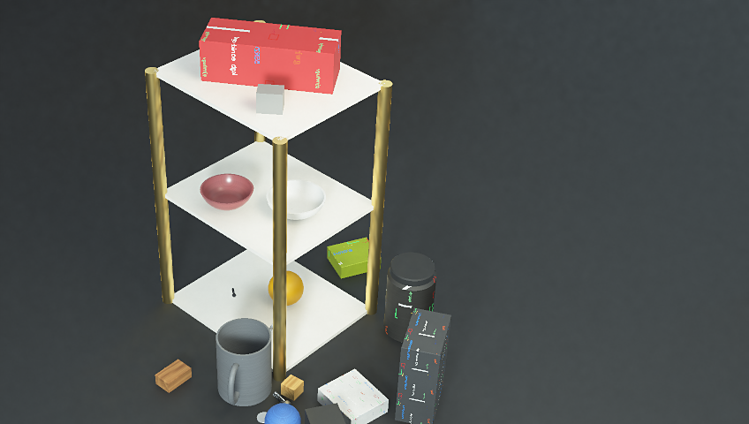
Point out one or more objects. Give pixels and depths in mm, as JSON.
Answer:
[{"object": "box", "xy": [270, 55], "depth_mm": 1705}, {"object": "jar", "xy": [407, 291], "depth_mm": 1905}]

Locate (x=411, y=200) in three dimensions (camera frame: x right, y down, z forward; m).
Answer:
(0.074, -0.022, 2.319)

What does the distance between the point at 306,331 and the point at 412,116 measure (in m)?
0.763

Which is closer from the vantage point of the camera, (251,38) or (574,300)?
(251,38)

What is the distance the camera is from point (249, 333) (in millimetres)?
1861

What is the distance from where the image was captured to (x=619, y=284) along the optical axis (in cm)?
213.7

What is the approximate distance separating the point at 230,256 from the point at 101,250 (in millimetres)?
240

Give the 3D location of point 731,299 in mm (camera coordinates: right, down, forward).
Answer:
(660, 161, 2120)

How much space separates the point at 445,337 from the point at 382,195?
10.51 inches

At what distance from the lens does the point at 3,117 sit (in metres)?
2.492

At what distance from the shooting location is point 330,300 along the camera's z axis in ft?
6.722

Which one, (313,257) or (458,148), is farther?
(458,148)

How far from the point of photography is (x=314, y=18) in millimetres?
2943

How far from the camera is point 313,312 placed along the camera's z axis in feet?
6.633

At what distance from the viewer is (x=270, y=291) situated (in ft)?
6.587

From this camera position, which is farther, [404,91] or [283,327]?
[404,91]

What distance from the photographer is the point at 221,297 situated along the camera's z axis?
6.698 feet

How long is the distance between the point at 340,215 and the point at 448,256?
37.2 cm
